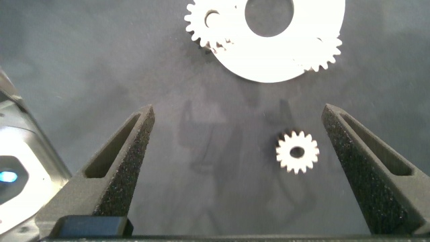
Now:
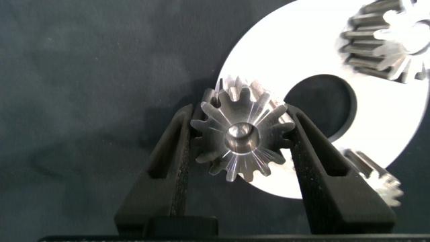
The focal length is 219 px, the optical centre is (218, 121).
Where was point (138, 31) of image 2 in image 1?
out of view
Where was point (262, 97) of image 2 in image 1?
out of view
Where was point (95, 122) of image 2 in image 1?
[135, 64]
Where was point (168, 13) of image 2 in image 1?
out of view
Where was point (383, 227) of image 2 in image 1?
on the gripper
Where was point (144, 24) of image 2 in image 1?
out of view
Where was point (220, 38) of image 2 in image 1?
out of view
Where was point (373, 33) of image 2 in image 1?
out of view
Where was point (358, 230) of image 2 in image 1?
on the gripper
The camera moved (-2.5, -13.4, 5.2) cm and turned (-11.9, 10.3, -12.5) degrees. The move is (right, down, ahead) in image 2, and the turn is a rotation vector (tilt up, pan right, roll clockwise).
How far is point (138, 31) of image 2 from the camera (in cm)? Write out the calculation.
Same point in image 1: out of view, so can't triangulate
Depth by eye: about 13.2 cm
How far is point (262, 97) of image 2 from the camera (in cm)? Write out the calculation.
Same point in image 1: out of view, so can't triangulate
Depth by eye: about 9.8 cm
